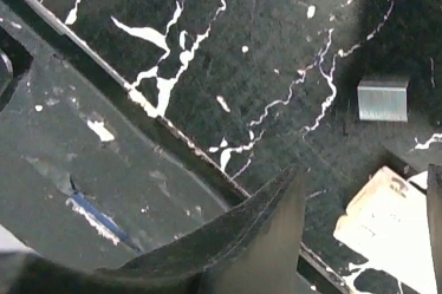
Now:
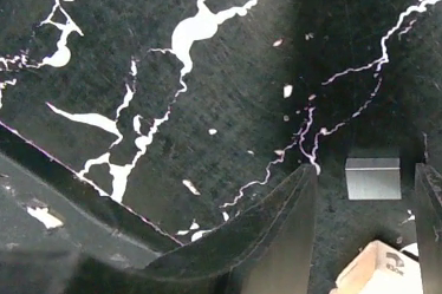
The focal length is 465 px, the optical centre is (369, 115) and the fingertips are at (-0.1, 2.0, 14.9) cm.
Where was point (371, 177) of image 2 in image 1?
[381, 98]
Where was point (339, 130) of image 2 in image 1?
[355, 52]
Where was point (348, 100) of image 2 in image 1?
[363, 23]
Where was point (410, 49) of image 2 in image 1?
out of view
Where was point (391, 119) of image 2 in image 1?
[401, 43]
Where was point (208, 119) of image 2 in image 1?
[242, 37]
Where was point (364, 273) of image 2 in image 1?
[372, 198]
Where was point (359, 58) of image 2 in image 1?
out of view
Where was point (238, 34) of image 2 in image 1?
out of view
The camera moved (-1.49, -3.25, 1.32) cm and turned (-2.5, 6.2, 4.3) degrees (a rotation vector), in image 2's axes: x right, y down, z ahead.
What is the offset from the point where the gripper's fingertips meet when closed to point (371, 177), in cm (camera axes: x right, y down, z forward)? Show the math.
In image 1: (381, 98)
Lens distortion: small
With the camera's turn undone = (381, 98) rotated by (2.5, -6.2, -4.3) degrees = (329, 79)
Disparity in y = 79 − 177 = -98 px
Pixels from centre = 79 − 115 = -36 px
Depth = (focal length × move down − pixels from centre × move ahead) ÷ disparity = (465 × (-3.25) − (-36) × 1.32) ÷ (-98) = (-1511.25 − (-47.52)) ÷ (-98) = -1463.73 ÷ (-98) = 14.9 cm
Right of the camera = (x − centre x) × depth ÷ focal length = (371 − 369) × 14.9 ÷ 465 = 0.1 cm
Down from the camera = (y − centre y) × depth ÷ focal length = (177 − 115) × 14.9 ÷ 465 = 2.0 cm
Offset = (right, down, depth) − fingertips = (0.1, 2.0, 14.9) − (-0.1, 2.0, 14.9) = (0.2, 0.0, 0.0) cm
Would closing now pinch that exact spot? yes
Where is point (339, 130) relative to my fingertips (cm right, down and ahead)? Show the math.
In image 1: (355, 52)
Lens distortion: small
With the camera's turn undone = (355, 52) rotated by (2.5, -6.2, -4.3) degrees = (298, 34)
Disparity in y = 34 − 130 = -96 px
Pixels from centre = 34 − 115 = -81 px
Depth = (focal length × move down − pixels from centre × move ahead) ÷ disparity = (465 × (-3.25) − (-81) × 1.32) ÷ (-96) = (-1511.25 − (-106.92)) ÷ (-96) = -1404.33 ÷ (-96) = 14.6 cm
Right of the camera = (x − centre x) × depth ÷ focal length = (339 − 369) × 14.6 ÷ 465 = -0.9 cm
Down from the camera = (y − centre y) × depth ÷ focal length = (130 − 115) × 14.6 ÷ 465 = 0.5 cm
Offset = (right, down, depth) − fingertips = (-0.9, 0.5, 14.6) − (-0.1, 2.0, 14.9) = (-0.8, -1.5, -0.3) cm
Would closing now pinch that exact spot? maybe
